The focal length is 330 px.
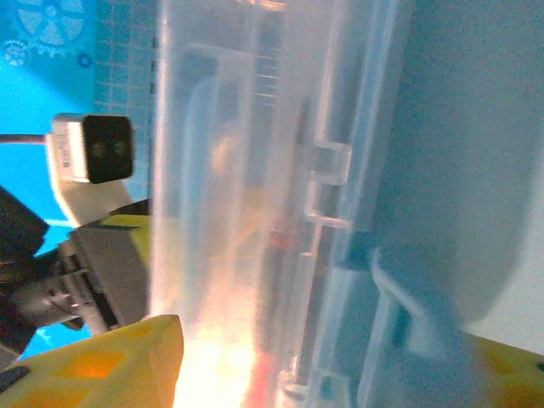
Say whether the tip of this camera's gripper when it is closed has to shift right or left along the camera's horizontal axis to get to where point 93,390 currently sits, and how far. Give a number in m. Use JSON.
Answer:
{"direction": "left", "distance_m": 0.032}

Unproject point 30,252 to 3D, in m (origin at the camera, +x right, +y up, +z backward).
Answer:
(-0.167, -0.031, -0.226)

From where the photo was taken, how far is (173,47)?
8.8 centimetres

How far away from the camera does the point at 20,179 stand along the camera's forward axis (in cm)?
63.9

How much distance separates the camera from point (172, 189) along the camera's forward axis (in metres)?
0.099

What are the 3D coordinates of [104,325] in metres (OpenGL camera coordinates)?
(-0.089, -0.062, -0.174)

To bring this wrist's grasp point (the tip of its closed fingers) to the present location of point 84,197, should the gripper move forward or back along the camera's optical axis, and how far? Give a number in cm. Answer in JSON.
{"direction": "forward", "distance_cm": 11.5}

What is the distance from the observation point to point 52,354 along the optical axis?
0.068 metres

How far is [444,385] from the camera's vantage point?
0.058 meters

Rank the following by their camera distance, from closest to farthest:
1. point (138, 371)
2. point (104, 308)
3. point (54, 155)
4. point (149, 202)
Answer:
1. point (138, 371)
2. point (104, 308)
3. point (54, 155)
4. point (149, 202)

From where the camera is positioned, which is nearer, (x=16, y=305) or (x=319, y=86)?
(x=319, y=86)

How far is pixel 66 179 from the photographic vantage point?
20.0 centimetres

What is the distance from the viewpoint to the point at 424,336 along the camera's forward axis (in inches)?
2.81

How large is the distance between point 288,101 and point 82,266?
14.3 cm

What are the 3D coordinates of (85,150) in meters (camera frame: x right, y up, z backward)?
(-0.109, 0.033, -0.191)

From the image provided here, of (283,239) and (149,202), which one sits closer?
(283,239)

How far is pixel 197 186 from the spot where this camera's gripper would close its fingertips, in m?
0.047

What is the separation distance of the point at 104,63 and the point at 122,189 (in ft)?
1.767

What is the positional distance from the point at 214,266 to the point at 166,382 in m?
0.035

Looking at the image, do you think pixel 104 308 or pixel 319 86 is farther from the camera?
pixel 104 308

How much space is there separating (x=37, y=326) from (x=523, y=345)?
30.7cm

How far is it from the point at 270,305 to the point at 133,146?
6.85 inches

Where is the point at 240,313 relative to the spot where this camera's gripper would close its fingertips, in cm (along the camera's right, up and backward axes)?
(-1.2, 0.1, -1.2)

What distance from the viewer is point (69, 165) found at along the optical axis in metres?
0.195

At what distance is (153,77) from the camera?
658 millimetres

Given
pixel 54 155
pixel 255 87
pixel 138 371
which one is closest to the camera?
pixel 138 371

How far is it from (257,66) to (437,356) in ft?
0.253
